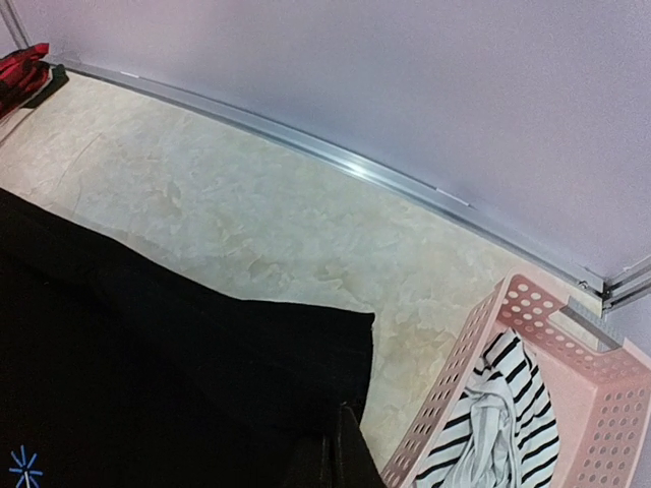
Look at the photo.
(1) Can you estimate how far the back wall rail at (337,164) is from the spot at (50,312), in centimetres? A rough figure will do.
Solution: about 33 cm
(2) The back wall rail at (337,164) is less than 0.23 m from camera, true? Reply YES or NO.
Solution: NO
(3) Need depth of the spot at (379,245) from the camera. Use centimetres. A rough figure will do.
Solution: about 34 cm
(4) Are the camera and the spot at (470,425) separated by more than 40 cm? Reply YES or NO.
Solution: NO
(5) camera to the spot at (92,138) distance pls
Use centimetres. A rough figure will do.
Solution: about 38 cm
